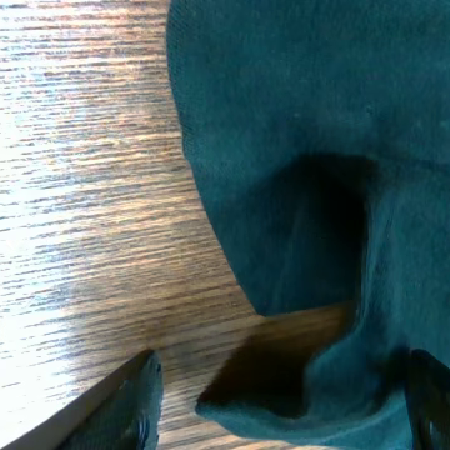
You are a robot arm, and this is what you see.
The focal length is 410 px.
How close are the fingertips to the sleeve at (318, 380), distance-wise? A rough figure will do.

The fingertips are 0.02m from the sleeve at (318, 380).

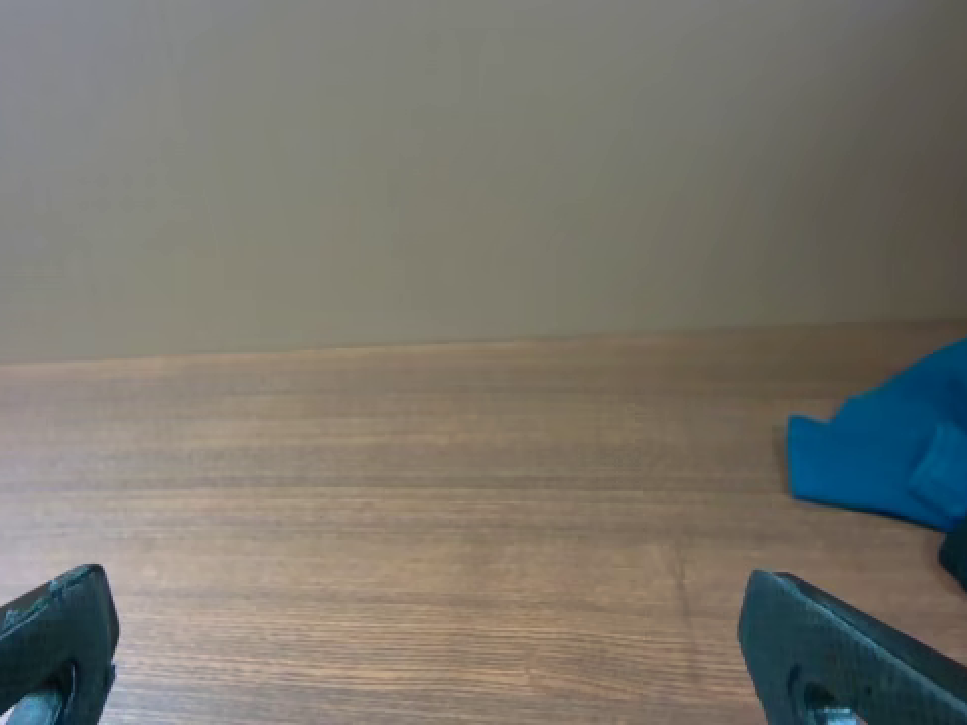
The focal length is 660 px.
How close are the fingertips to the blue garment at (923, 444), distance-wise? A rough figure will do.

The fingertips are 0.43m from the blue garment at (923, 444).

